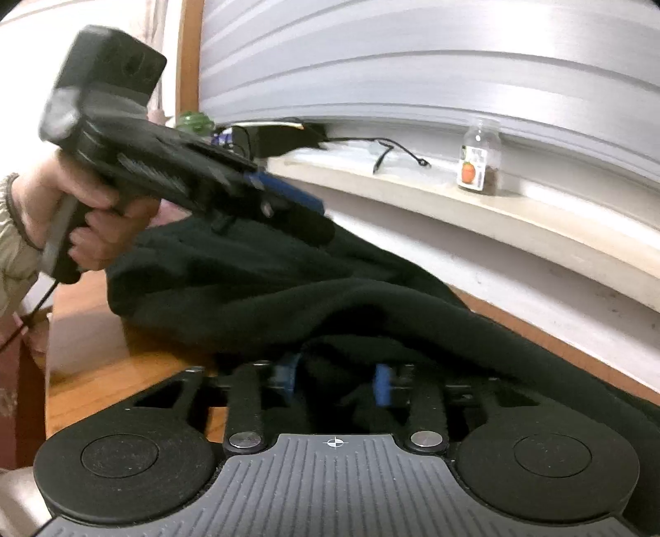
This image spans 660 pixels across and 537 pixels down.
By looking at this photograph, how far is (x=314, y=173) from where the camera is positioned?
42.2 centimetres

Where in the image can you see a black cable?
[389,146]

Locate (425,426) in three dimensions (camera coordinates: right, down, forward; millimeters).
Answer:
(20, 34, 62)

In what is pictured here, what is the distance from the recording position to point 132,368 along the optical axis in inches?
8.36

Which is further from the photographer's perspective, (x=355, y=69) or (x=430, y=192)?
(x=355, y=69)

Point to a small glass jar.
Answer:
(478,161)

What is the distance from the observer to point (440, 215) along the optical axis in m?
0.30

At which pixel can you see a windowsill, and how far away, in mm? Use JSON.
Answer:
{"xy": [536, 214], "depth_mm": 260}

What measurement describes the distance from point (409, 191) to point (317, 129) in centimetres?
30.7

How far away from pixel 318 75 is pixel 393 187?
1.062ft

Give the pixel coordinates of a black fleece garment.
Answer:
[289, 289]

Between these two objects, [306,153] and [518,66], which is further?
[306,153]

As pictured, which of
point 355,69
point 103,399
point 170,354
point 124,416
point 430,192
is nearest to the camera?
point 124,416

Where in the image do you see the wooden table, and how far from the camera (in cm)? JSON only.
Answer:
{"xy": [123, 371], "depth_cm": 20.7}

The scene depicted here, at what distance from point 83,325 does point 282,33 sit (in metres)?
0.66

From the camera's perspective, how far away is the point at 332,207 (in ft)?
1.57

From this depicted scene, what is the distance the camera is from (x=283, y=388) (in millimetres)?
88

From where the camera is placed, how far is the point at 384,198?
1.146 feet

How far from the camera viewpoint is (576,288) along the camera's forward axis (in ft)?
0.82

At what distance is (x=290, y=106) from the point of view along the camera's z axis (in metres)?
0.57

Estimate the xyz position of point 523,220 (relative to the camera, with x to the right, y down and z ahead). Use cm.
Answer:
(17.0, -4.9, 24.1)
